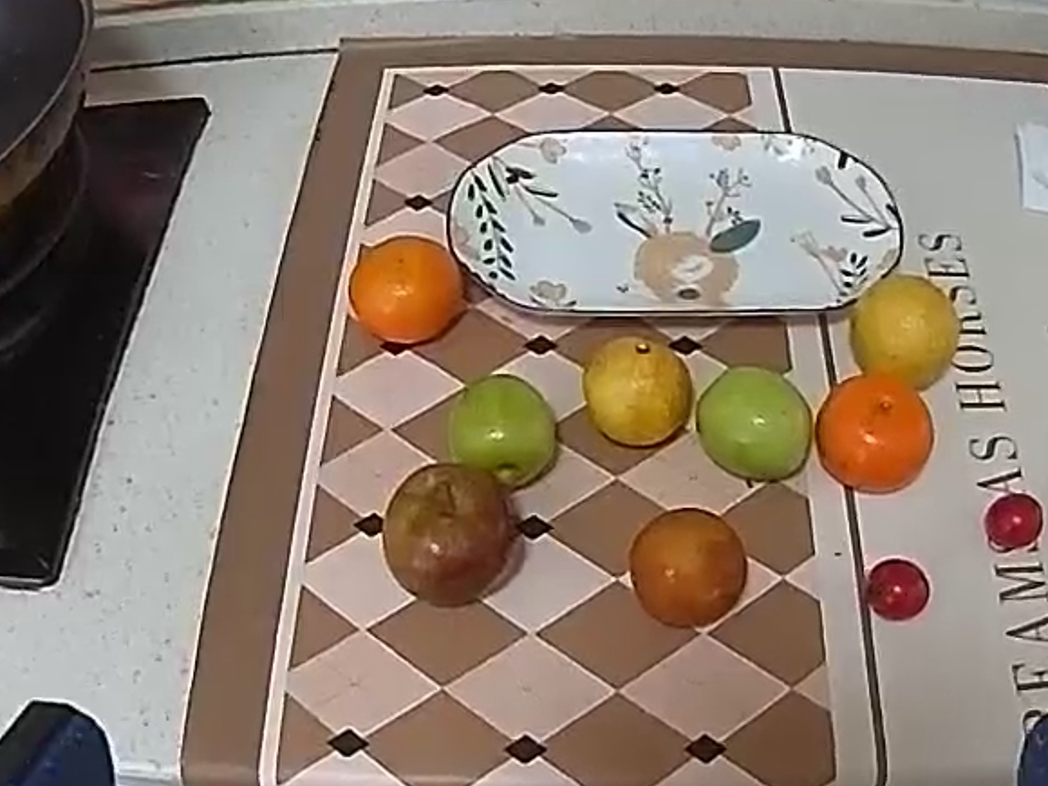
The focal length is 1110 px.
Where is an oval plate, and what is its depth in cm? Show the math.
Pixel: (598, 223)
Edges: (449, 223), (902, 223)
Span in pixels = 902 - 449 = 453 px
True span ≈ 28.0 cm
Depth = focal length × true span / span in pixels = 1110 × 28.0 / 453 = 68.6 cm
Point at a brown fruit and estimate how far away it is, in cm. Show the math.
Pixel: (447, 524)
Edges: (450, 465), (450, 606)
Span in pixels = 606 - 465 = 141 px
True span ≈ 6.7 cm
Depth = focal length × true span / span in pixels = 1110 × 6.7 / 141 = 52.7 cm
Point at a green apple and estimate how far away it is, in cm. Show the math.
Pixel: (757, 425)
Edges: (696, 422), (812, 422)
Span in pixels = 812 - 696 = 116 px
True span ≈ 5.9 cm
Depth = focal length × true span / span in pixels = 1110 × 5.9 / 116 = 56.5 cm
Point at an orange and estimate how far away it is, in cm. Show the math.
Pixel: (870, 425)
Edges: (874, 373), (874, 492)
Span in pixels = 492 - 373 = 119 px
True span ≈ 6.2 cm
Depth = focal length × true span / span in pixels = 1110 × 6.2 / 119 = 57.8 cm
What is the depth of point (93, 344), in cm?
64.0
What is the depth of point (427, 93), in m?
0.78
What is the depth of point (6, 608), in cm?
53.5
